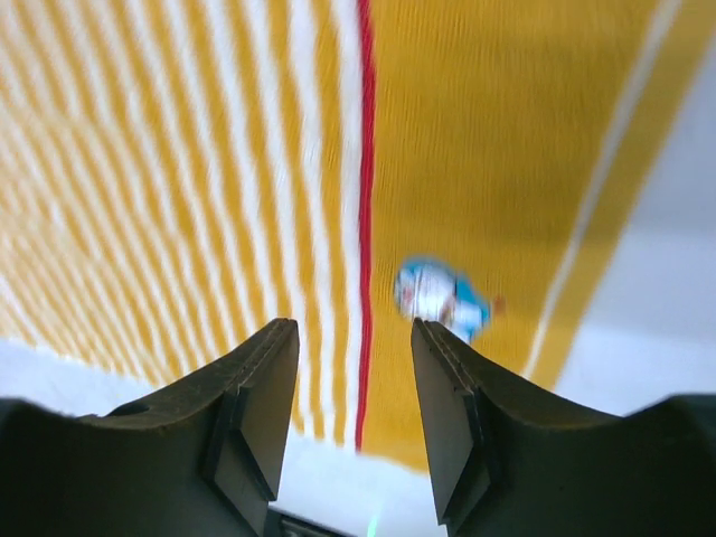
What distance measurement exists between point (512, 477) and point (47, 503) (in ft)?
0.17

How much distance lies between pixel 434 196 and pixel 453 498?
0.335 ft

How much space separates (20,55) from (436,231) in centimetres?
18.5

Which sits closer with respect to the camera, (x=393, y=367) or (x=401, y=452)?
(x=393, y=367)

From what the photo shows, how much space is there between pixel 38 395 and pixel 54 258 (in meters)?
0.28

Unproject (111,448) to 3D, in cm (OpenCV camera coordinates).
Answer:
(-2.4, 1.8, 4.3)

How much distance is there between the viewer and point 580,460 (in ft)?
0.15

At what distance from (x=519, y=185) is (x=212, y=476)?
128 mm

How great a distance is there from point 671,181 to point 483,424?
109 millimetres

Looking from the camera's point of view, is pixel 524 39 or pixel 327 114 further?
pixel 327 114

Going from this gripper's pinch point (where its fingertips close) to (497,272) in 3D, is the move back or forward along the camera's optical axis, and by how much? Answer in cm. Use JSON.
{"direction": "forward", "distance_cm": 2.6}

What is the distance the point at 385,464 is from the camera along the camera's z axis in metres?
0.32

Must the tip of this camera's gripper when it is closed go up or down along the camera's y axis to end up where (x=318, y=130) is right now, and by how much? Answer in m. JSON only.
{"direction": "up", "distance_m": 0.068}

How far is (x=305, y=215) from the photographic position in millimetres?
188

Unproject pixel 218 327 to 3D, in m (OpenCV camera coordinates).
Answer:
(-0.083, 0.037, 0.268)

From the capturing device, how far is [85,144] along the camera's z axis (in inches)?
7.96

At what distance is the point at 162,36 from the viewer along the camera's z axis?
15.4 centimetres

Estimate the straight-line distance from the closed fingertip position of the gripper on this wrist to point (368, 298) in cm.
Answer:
6.0

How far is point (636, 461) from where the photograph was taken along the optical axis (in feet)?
0.13

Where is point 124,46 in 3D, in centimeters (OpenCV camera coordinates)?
(-8.6, -8.2, 16.2)

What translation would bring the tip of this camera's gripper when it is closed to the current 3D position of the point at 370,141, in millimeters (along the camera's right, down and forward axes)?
(8, -63, 6)

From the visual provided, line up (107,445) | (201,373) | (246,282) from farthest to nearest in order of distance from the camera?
(246,282)
(201,373)
(107,445)

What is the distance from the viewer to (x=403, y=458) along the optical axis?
11.90 inches

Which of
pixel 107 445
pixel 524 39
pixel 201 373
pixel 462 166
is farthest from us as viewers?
pixel 462 166

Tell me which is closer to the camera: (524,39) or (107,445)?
(107,445)

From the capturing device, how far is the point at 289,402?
0.450ft

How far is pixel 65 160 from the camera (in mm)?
214
